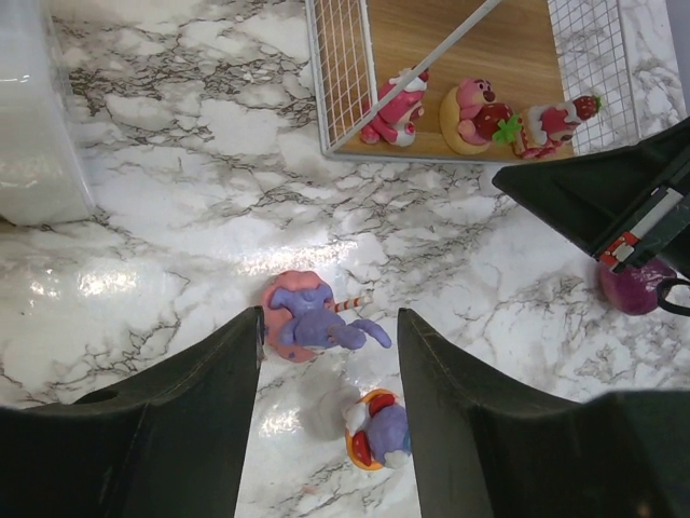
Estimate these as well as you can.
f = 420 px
Quick one: depth of the point at x=153, y=440? No need to be exact.
Answer: ~7 cm.
Now determine: the point at x=395, y=106 or the point at x=668, y=92, which is farther from the camera?
Answer: The point at x=668, y=92.
The point at x=239, y=220 nearer to the lens than the point at x=433, y=386?
Answer: No.
